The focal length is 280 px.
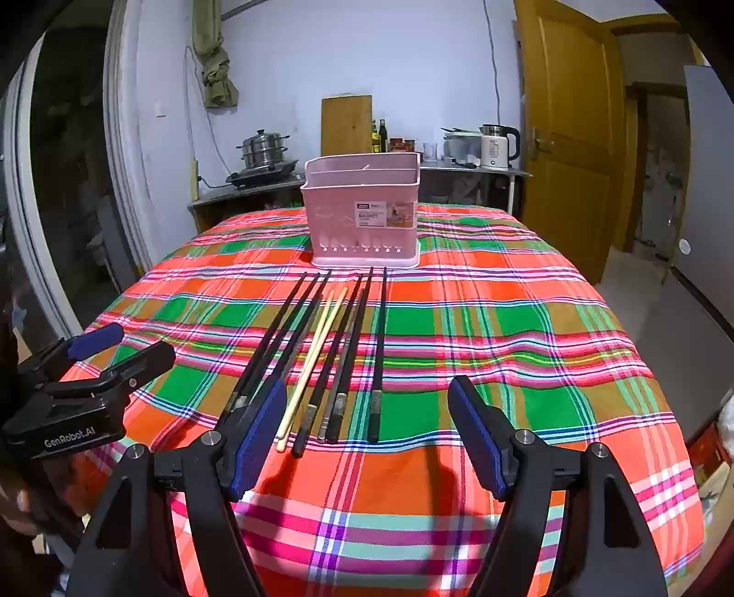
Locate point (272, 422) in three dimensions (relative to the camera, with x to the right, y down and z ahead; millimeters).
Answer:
(-34, 42, 94)

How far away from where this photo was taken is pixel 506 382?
0.605ft

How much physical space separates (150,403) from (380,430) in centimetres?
20.1

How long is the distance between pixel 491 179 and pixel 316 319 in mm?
1691

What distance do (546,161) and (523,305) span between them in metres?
1.451

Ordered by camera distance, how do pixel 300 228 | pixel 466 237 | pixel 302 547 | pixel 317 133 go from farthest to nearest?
pixel 317 133 → pixel 300 228 → pixel 466 237 → pixel 302 547

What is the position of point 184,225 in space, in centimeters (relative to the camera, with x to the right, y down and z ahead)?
(-99.2, -45.5, 127.4)

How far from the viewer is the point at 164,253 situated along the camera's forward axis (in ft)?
3.878

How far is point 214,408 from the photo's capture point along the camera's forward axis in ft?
0.621

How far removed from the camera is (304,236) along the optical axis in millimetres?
452

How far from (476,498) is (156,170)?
1602 mm

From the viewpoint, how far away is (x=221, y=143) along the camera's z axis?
1.506m

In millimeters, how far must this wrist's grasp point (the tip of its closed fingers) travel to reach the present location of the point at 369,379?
82

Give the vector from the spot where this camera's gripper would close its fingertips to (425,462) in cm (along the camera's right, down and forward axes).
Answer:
(3.2, 4.9, 0.8)

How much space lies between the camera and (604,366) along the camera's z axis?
0.588 feet

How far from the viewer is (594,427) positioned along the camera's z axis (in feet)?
0.445

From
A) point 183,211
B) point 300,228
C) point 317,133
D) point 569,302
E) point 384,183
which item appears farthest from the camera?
point 317,133

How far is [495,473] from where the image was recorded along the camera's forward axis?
63mm

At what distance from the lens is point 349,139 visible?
57.75 inches

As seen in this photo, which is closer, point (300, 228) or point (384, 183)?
point (384, 183)

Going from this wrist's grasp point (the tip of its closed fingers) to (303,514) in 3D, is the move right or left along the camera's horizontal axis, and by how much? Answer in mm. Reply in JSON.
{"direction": "left", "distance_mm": 34}

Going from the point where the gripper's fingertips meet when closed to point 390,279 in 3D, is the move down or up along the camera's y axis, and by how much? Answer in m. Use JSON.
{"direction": "up", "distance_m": 0.070}

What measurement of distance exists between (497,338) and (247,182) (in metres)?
1.452

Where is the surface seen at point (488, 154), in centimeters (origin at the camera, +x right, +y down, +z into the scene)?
(60.4, -74.9, 113.5)

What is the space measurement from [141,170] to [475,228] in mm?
1430

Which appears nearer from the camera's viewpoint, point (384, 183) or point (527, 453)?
point (527, 453)

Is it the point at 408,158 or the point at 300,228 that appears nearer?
the point at 408,158
